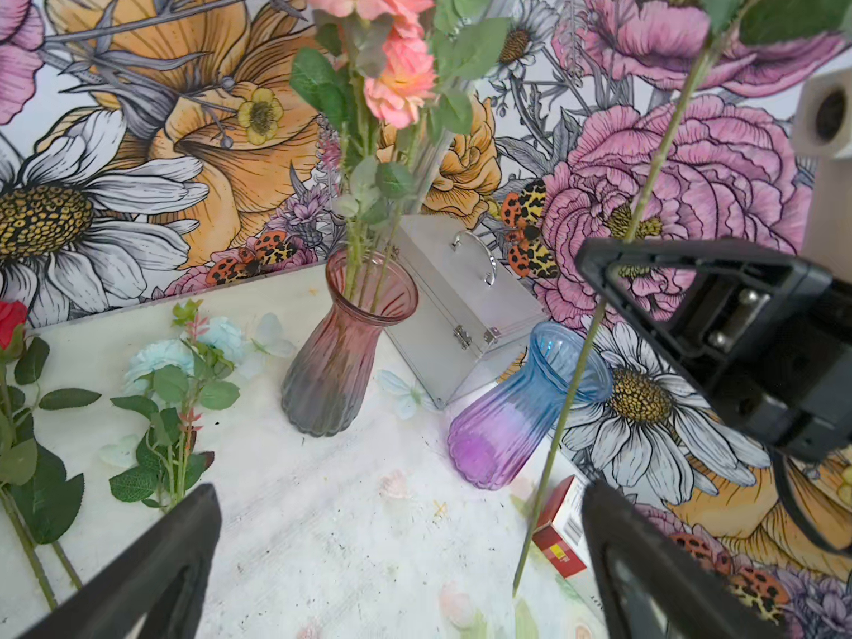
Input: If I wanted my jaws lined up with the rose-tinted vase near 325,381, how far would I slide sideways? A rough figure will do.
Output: left 9 cm
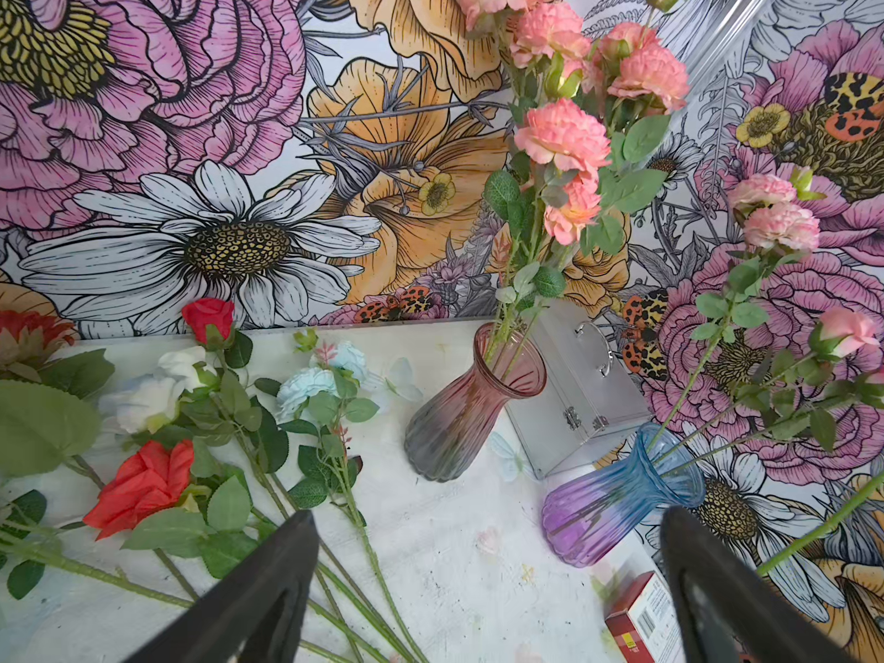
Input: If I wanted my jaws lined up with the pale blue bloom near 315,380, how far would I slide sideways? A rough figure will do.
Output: left 22 cm
